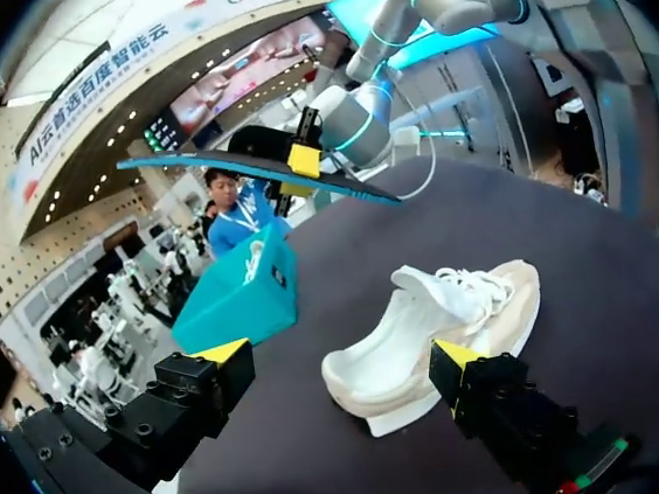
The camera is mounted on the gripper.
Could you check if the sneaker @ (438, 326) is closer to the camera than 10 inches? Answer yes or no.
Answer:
yes
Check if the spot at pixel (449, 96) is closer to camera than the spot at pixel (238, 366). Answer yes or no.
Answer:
no
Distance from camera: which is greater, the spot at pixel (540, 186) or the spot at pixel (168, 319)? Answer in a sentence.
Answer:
The spot at pixel (168, 319) is more distant.
